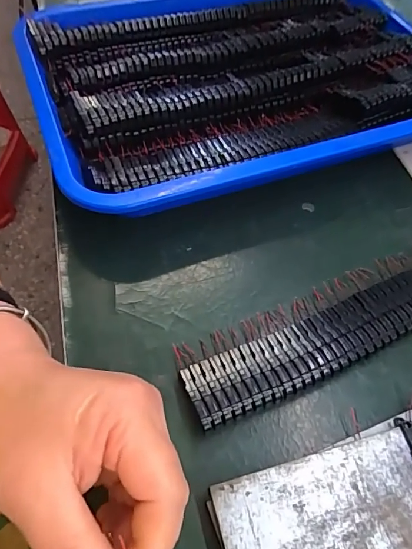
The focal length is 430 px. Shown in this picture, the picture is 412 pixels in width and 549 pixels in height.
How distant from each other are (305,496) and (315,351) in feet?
0.257

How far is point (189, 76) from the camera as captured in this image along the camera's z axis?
0.375m

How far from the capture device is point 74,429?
164 mm

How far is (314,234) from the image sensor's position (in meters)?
0.326

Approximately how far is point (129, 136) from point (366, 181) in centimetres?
19.9

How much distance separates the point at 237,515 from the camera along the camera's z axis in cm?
20.8

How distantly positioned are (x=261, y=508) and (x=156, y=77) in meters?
0.327

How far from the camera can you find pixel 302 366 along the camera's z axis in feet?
0.825

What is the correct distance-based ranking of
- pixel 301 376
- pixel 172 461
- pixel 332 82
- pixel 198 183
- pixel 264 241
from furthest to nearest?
pixel 332 82, pixel 264 241, pixel 198 183, pixel 301 376, pixel 172 461

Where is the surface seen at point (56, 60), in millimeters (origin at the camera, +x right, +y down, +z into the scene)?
(-131, -190, 383)

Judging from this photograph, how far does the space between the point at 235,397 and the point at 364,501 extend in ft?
0.264

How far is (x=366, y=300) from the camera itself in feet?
0.918

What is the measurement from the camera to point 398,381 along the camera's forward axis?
0.870 ft

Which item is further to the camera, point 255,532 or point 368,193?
point 368,193

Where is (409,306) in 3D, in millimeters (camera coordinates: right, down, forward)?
(132, 21, 276)

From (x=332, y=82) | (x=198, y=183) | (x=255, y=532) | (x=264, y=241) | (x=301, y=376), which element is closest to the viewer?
(x=255, y=532)

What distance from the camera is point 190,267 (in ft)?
0.991

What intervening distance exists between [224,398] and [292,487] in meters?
0.055

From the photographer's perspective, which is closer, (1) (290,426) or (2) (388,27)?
(1) (290,426)

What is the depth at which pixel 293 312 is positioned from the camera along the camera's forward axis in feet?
0.934

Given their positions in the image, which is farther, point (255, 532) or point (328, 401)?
point (328, 401)

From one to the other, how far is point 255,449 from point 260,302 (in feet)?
0.302

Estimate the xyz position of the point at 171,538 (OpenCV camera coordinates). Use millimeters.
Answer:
(-12, 96, 159)
